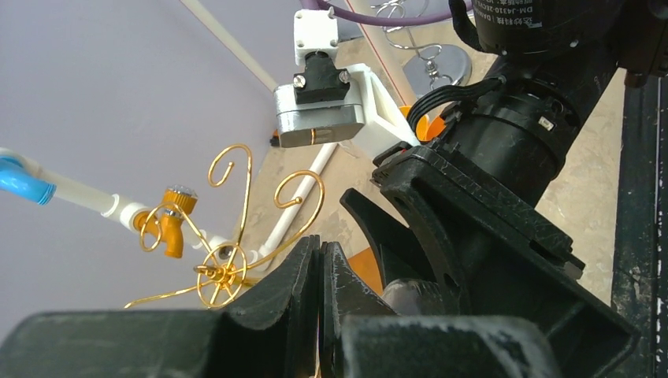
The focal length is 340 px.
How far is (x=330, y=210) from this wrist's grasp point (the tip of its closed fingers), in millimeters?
532

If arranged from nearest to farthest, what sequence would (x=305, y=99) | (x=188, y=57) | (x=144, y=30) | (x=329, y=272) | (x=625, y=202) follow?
(x=329, y=272)
(x=305, y=99)
(x=625, y=202)
(x=144, y=30)
(x=188, y=57)

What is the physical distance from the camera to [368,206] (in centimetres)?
20.6

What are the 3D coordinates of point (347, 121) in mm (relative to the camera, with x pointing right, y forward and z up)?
(4, 155, 31)

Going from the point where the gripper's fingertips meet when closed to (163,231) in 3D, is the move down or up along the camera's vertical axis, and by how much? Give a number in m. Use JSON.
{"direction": "down", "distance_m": 0.025}

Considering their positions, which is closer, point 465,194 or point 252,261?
point 465,194

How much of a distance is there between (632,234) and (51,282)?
33.16 inches

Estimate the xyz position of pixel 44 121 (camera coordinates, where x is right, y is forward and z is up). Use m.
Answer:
(-0.447, 0.510, 0.104)

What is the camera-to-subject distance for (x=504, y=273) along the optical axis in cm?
12.6

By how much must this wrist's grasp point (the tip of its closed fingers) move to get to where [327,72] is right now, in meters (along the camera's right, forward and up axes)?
(0.002, 0.004, 0.078)

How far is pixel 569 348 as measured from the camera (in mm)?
124

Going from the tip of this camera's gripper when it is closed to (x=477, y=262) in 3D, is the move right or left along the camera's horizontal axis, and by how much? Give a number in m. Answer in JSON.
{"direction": "right", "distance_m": 0.059}

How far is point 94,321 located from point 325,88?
0.13m

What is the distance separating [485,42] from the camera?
6.16 inches

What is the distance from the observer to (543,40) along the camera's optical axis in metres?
0.14

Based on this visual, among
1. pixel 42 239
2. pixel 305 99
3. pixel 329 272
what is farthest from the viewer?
pixel 42 239

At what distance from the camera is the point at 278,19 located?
0.86m

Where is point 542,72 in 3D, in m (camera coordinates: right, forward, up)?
(0.094, 0.155, 0.054)

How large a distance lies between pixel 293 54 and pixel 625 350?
3.041ft

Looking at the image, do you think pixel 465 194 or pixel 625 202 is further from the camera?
pixel 625 202

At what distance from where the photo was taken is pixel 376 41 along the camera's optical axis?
459 millimetres

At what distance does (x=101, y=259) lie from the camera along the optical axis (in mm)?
587

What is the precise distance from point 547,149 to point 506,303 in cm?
7.2

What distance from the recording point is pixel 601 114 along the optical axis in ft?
1.67

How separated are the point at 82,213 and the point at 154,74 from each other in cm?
27.8

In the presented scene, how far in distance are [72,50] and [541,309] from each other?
27.18 inches
